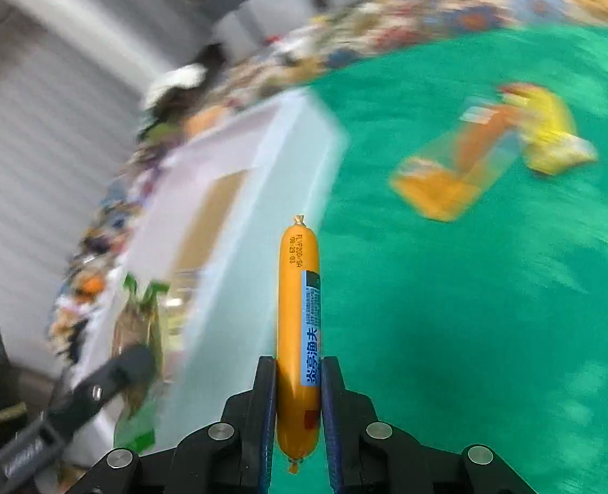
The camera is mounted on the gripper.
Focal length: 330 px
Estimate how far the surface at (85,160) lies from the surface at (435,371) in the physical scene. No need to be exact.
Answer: Approximately 293 cm
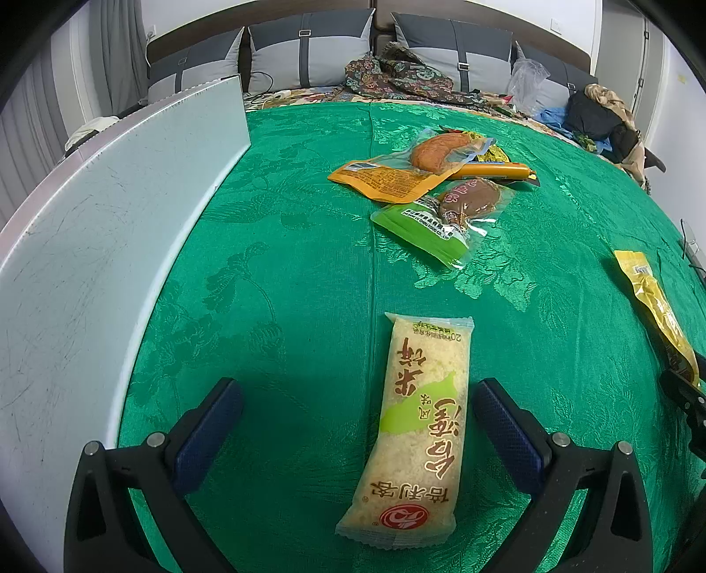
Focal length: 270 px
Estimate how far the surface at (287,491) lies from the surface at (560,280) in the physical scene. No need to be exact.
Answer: Approximately 20 cm
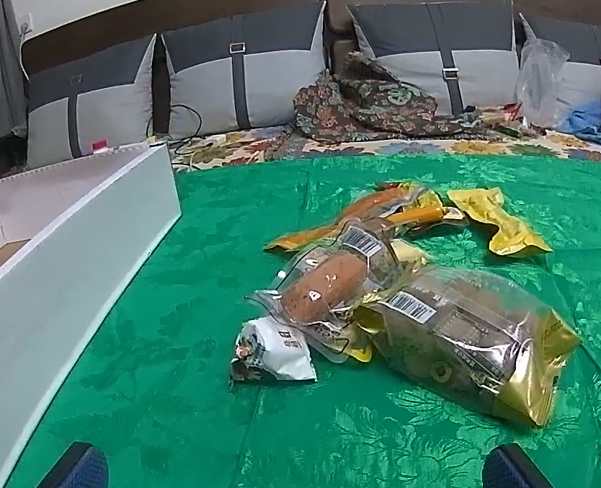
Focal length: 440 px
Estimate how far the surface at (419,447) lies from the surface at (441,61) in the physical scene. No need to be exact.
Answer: Approximately 136 cm
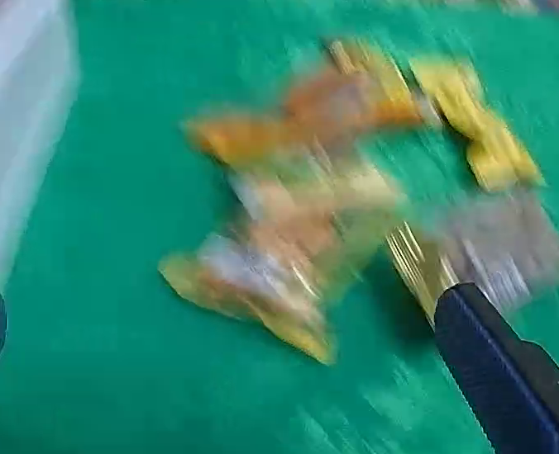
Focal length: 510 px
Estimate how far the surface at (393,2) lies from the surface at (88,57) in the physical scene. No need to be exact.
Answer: Approximately 39 cm
